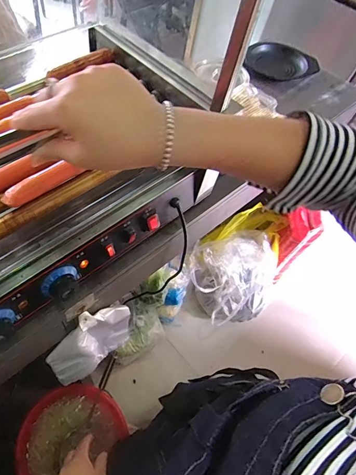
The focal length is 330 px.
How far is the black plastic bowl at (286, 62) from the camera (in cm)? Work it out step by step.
Edge pixels: (244, 57), (320, 69)
Real size: about 21.6 cm
Size in the image = sqrt((320 - 244)^2 + (69 - 57)^2) = 77 px
Distance = focal length * real size / size in the image = 330 * 21.6 / 77 = 92.6 cm
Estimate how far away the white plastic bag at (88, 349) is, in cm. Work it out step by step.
Edge pixels: (54, 374), (127, 306)
Real size: about 20.6 cm
Size in the image = sqrt((127 - 54)^2 + (374 - 306)^2) = 100 px
Distance = focal length * real size / size in the image = 330 * 20.6 / 100 = 68.0 cm
